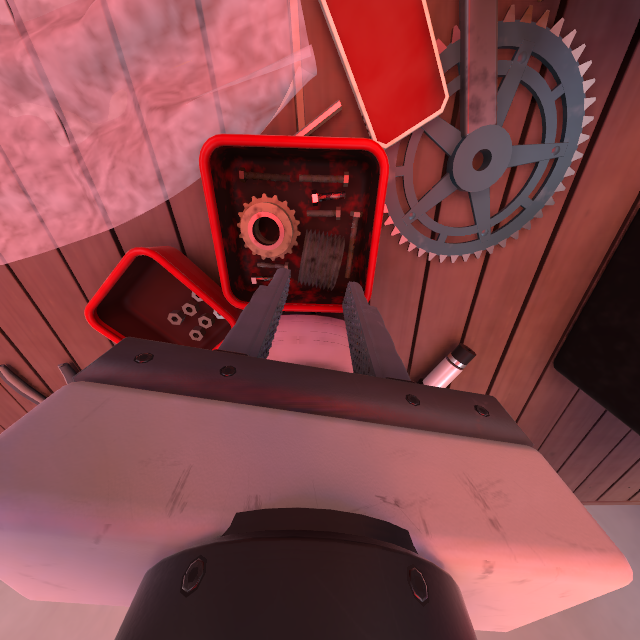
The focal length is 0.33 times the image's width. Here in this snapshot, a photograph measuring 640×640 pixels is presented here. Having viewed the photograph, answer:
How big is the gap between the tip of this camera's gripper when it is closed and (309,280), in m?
0.03

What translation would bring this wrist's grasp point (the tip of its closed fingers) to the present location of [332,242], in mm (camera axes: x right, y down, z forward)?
(14, -46, 18)

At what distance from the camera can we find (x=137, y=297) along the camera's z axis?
27.8 centimetres

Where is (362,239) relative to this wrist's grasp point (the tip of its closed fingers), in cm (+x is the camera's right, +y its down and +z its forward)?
(4.5, -5.3, 3.2)

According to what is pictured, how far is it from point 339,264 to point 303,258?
35mm

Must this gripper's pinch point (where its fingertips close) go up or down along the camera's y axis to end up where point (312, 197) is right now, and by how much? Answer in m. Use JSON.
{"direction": "up", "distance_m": 0.083}

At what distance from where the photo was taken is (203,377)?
6.7 cm

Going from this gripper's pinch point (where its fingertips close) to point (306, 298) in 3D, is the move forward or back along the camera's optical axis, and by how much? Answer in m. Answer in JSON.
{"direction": "forward", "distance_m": 0.045}

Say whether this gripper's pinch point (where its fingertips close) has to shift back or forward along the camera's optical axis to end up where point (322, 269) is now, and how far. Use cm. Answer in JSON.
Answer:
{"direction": "forward", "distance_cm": 2.3}

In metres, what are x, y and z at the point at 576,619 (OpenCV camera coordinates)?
(0.971, 1.133, 0.896)

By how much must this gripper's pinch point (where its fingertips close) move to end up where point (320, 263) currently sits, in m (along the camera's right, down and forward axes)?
(0.003, -0.026, 0.019)

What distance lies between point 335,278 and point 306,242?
44 mm

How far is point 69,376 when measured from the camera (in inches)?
12.92

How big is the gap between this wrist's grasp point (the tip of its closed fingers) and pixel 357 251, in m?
0.07

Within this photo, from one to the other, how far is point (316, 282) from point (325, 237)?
44 mm

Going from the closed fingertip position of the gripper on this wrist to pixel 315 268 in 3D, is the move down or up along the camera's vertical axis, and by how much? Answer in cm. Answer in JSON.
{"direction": "up", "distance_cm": 2.2}

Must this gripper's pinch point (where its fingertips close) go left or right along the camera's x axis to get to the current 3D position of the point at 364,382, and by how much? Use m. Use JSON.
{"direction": "right", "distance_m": 0.017}

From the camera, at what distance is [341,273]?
0.858 feet

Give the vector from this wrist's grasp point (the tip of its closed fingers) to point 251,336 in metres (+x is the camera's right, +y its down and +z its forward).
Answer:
(-0.028, 0.035, -0.101)

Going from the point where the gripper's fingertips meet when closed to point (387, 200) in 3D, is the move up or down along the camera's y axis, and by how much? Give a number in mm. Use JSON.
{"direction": "up", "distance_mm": 86}
